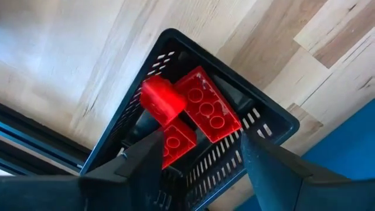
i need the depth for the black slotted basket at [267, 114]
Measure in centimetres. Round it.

16

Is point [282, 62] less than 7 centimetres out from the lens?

nope

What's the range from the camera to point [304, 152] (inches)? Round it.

8

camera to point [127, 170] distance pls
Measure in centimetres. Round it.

6

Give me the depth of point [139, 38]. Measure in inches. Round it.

7

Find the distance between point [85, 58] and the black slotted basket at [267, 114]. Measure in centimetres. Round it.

17

